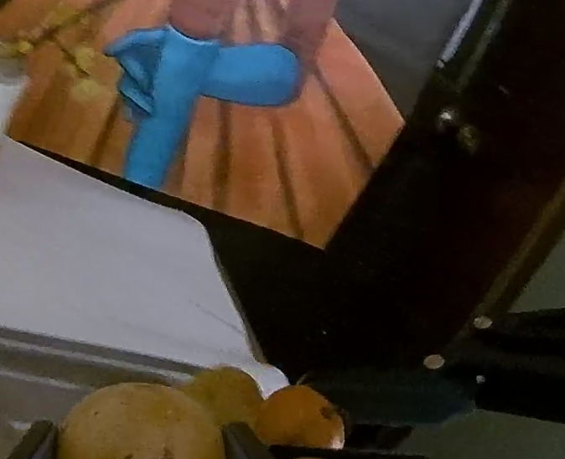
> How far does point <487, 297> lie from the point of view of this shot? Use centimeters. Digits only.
85.2
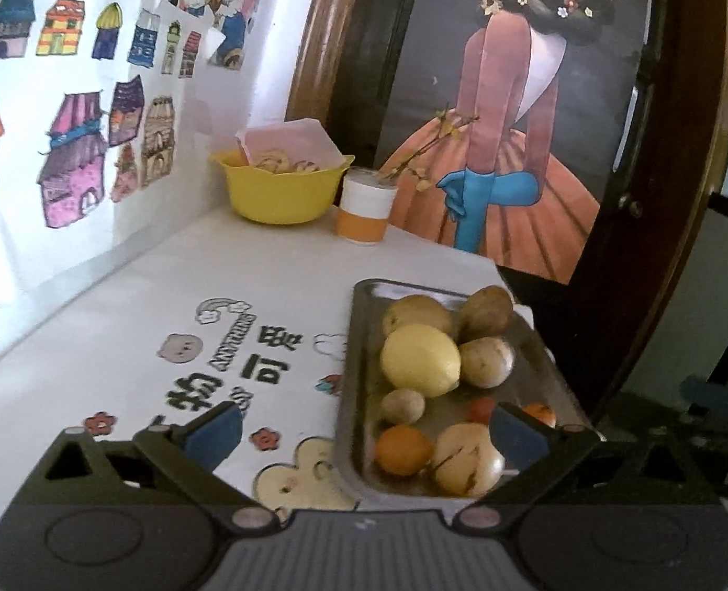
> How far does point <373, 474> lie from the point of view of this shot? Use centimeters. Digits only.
21.6
